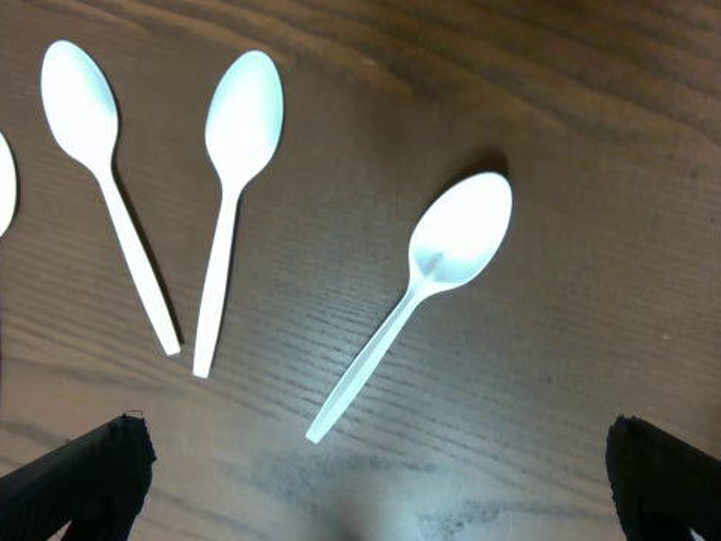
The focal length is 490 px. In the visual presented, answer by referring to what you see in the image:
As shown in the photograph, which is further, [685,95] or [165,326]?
[165,326]

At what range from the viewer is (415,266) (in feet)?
0.771

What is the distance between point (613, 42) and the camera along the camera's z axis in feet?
0.701

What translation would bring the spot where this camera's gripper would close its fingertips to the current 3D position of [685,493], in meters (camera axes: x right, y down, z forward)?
(0.046, -0.001, -0.026)

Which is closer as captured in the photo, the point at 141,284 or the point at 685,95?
the point at 685,95

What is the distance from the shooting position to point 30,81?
254 mm

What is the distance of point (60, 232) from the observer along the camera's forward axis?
266 mm

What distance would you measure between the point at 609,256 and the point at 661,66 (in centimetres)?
8.7

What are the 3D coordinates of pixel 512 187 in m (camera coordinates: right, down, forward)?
(0.073, -0.040, 0.230)

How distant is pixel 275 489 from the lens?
275 millimetres

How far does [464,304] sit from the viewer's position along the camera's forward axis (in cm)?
24.2

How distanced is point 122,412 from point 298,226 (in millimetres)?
151

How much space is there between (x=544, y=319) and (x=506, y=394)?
4.3 centimetres

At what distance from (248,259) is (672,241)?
20.7 centimetres

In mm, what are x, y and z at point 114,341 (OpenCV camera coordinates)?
(-136, 40, 273)

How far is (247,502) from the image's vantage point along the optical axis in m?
0.279

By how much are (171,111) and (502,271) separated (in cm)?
18.2

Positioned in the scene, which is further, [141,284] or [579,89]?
[141,284]

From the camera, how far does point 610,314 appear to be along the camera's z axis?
9.19 inches

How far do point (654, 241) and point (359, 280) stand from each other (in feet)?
0.466

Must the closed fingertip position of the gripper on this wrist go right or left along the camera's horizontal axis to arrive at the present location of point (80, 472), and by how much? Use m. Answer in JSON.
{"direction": "left", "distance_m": 0.046}

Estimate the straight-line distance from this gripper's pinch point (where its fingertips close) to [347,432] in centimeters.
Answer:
17.6

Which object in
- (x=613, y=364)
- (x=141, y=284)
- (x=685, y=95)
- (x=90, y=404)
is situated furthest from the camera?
(x=90, y=404)

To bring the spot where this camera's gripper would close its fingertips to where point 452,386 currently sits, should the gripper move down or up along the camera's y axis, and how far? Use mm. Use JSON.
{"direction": "down", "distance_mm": 26}

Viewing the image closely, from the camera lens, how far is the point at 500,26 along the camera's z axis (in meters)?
0.219

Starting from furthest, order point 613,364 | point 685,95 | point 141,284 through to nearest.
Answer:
point 141,284 > point 613,364 > point 685,95

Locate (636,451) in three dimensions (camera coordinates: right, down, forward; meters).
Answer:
(0.048, 0.031, 0.082)
